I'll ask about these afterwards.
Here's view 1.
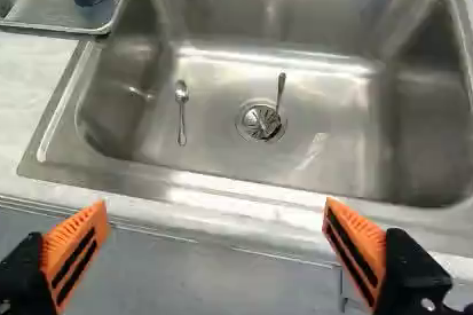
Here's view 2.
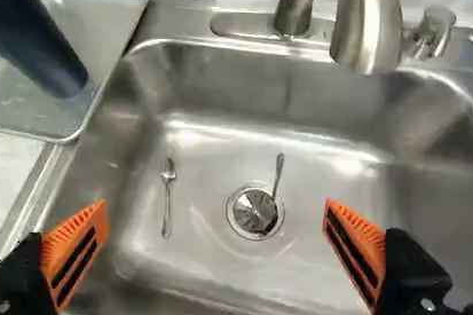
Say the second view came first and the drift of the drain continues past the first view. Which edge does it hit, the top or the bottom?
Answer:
the top
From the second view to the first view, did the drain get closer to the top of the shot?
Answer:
yes
